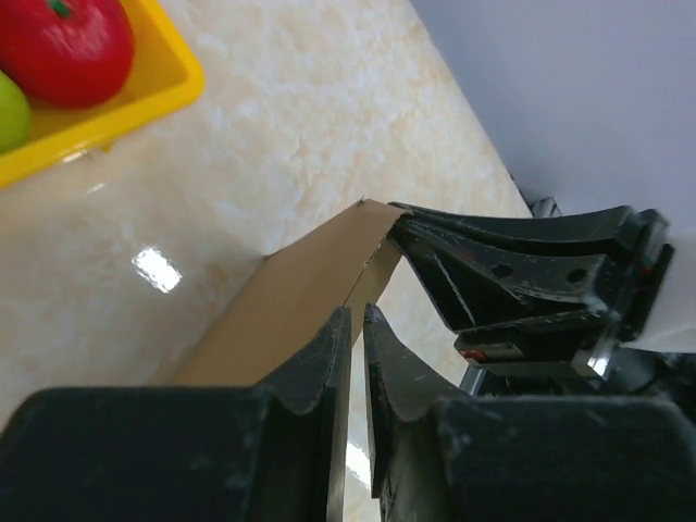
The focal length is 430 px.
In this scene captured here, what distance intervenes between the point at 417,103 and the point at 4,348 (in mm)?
447

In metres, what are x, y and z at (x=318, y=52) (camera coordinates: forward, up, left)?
(0.412, 0.204, 0.035)

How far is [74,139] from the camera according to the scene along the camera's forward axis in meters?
0.210

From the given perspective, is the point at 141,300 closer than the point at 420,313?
Yes

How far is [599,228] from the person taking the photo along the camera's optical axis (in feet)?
0.572

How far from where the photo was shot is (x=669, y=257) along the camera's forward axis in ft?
0.553

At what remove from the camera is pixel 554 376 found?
0.189 m

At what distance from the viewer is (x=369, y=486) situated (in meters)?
0.371

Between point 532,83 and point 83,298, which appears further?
point 532,83

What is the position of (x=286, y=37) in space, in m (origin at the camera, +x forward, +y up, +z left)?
(0.389, 0.207, 0.062)

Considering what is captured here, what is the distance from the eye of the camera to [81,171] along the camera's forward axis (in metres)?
0.264

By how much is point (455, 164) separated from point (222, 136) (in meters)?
0.308

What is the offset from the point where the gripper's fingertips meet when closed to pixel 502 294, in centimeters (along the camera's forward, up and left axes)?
(5.4, 0.4, -7.1)

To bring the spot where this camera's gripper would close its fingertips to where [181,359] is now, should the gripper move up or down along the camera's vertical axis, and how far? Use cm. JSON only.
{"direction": "down", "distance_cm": 4.7}

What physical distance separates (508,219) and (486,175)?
15.53 inches

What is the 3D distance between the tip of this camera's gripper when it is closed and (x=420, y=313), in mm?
310

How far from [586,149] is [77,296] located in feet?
2.086

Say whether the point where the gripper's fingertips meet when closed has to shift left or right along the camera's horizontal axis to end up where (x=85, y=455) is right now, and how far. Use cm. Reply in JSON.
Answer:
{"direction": "left", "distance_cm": 2.1}

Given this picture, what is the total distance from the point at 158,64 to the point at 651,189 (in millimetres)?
644

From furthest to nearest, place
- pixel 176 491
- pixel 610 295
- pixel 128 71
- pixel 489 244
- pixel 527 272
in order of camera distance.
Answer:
pixel 128 71 > pixel 489 244 > pixel 527 272 > pixel 610 295 > pixel 176 491

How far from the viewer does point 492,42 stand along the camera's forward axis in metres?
0.565

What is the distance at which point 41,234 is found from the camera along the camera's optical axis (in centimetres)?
24.6

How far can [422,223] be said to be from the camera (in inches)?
8.79

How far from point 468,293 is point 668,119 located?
49.0 cm

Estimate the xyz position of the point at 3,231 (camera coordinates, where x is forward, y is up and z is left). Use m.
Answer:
(0.235, 0.017, 0.196)

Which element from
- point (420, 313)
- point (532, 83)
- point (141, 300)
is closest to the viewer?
point (141, 300)
